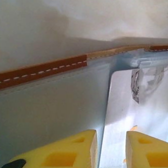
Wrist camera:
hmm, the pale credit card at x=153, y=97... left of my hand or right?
right
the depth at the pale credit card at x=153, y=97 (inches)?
5 in
